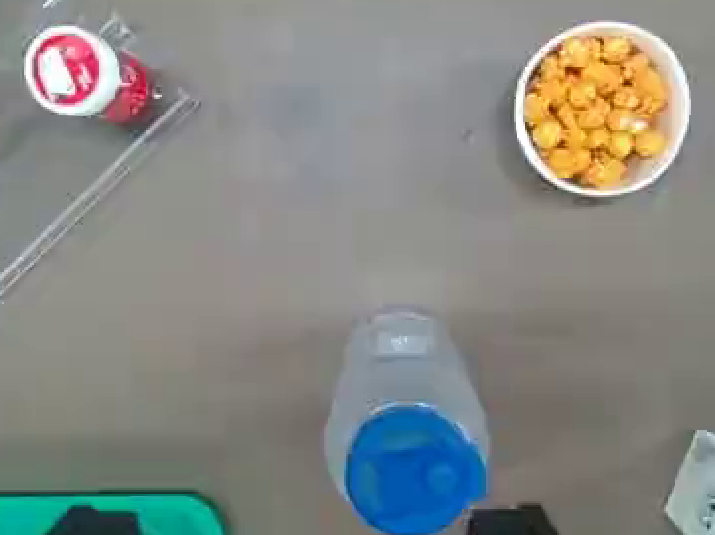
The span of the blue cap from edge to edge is 6.2 cm.
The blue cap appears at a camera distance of 35.8 cm.
